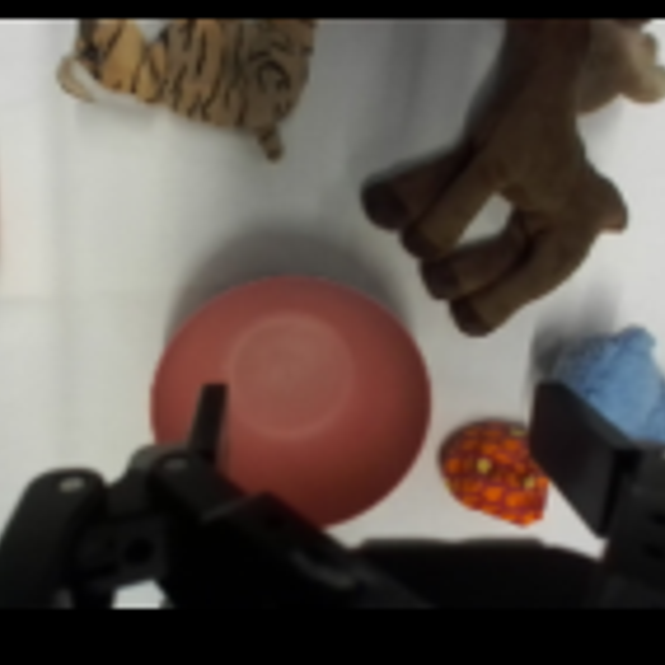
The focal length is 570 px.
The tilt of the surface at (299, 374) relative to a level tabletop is 1 deg.
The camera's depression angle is 71 deg.
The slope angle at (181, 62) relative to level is 26 deg.
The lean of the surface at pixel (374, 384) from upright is 40 deg.
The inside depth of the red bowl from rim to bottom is 55mm.
